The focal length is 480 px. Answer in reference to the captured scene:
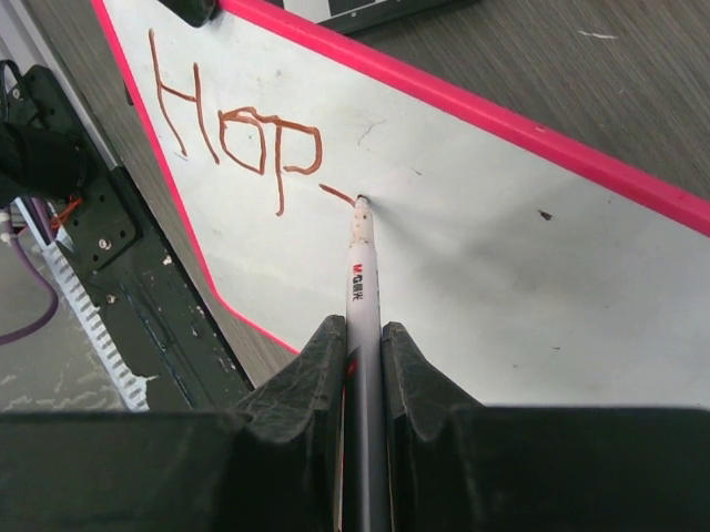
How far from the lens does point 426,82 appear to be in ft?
0.430

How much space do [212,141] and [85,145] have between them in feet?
1.014

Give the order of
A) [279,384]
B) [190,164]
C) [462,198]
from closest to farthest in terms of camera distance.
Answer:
1. [279,384]
2. [462,198]
3. [190,164]

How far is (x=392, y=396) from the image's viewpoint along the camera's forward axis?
0.086m

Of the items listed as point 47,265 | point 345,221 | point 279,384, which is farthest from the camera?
point 47,265

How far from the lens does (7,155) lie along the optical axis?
1.190ft

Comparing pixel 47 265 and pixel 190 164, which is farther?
pixel 47 265

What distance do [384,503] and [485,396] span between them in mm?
179

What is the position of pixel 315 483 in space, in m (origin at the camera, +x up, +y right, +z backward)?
(-0.031, -0.006, -0.069)

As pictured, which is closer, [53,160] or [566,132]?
[566,132]

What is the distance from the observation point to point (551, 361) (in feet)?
0.651

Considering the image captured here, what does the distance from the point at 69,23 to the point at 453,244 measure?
478 millimetres

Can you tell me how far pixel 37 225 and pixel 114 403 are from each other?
0.196 metres

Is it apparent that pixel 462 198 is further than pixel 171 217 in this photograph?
No

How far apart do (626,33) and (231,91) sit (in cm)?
27.7

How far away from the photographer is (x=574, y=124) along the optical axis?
326mm

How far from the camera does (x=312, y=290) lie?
10.86 inches

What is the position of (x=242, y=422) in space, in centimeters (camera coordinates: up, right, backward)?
(-1.3, -1.0, -4.1)

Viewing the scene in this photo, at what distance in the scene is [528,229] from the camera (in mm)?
150

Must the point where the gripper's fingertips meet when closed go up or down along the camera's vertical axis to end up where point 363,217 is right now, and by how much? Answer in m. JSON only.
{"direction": "up", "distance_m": 0.037}

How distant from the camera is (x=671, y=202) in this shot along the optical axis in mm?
114

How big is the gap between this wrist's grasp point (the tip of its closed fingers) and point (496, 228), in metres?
0.054

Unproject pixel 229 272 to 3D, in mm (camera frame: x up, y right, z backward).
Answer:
(-4, -85, -330)

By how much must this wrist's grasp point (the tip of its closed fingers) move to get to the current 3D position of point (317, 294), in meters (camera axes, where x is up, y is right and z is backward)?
(0.004, -0.024, -0.126)

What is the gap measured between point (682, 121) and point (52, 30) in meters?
0.549

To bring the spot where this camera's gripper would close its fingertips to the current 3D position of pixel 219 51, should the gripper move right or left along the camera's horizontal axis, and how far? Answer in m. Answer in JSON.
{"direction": "left", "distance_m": 0.051}

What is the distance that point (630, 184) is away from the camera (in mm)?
116
